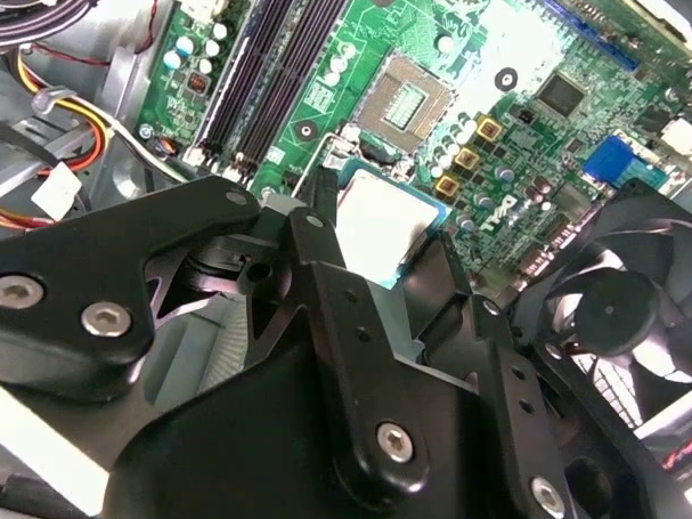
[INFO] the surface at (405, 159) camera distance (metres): 0.246
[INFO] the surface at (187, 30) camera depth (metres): 0.211
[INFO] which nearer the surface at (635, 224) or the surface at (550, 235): surface at (635, 224)
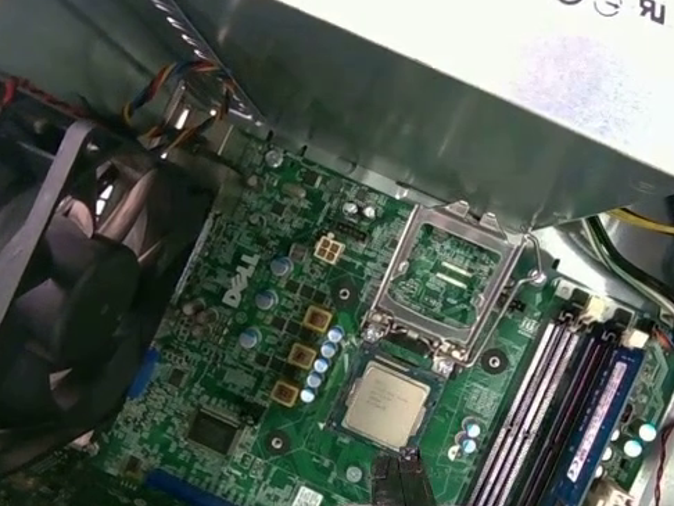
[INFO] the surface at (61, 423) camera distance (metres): 0.174
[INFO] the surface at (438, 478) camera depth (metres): 0.247
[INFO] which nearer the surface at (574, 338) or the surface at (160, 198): surface at (160, 198)
